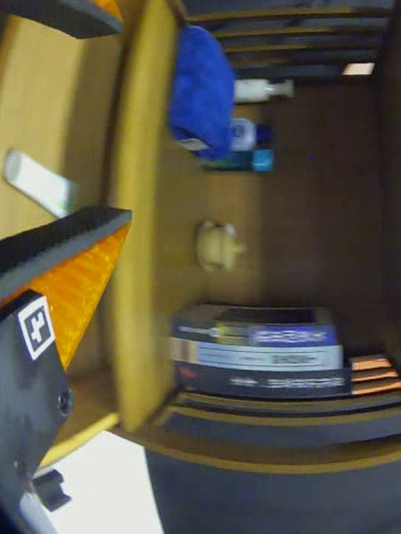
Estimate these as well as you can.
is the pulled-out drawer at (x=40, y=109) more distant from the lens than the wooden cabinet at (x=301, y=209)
No
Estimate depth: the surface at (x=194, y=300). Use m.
0.635
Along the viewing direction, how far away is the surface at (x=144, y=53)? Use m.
0.373
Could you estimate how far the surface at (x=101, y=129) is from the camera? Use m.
0.476
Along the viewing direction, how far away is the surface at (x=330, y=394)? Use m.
0.471
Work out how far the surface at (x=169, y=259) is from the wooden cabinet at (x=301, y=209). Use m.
0.324
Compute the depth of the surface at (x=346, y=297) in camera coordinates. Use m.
0.646
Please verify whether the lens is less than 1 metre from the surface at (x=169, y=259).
Yes
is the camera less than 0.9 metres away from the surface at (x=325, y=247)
Yes
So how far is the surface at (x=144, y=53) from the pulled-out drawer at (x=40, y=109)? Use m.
0.161
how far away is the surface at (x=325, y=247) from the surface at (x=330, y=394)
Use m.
0.301
